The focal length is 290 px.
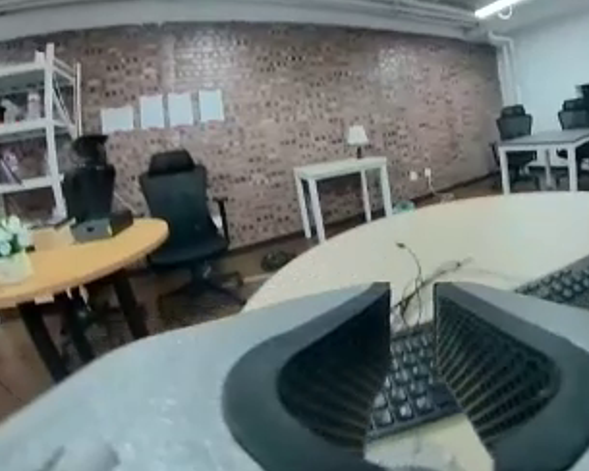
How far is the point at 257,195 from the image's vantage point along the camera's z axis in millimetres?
3082

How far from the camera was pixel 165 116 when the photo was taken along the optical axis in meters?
2.682

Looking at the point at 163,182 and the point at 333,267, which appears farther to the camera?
the point at 163,182

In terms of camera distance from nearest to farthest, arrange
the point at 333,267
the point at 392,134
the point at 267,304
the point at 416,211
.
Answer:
the point at 267,304 → the point at 333,267 → the point at 416,211 → the point at 392,134

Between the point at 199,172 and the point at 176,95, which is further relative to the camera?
the point at 176,95

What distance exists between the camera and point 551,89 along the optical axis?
8.982 ft

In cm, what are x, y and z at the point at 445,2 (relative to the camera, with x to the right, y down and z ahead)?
(186.7, -315.1, 275.1)

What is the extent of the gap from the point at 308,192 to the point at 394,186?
3.659 feet

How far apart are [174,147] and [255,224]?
1072 mm

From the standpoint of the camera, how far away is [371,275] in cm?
57.2

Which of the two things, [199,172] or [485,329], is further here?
[199,172]

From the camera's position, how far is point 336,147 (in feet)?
10.331

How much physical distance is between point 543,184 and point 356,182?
254.9cm

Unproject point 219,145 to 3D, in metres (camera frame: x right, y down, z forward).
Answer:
(-0.757, -0.824, 2.864)

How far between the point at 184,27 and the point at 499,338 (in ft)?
10.922

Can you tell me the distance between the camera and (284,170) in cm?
307.9

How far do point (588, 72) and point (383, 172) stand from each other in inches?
131.27

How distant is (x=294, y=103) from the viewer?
2.916m

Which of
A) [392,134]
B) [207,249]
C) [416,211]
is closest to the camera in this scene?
[416,211]

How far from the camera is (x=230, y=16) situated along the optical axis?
8.138ft

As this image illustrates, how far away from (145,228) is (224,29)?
2.289 m

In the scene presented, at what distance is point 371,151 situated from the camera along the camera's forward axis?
10.707 feet

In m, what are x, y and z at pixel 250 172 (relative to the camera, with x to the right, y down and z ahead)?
(-0.457, -0.604, 3.003)
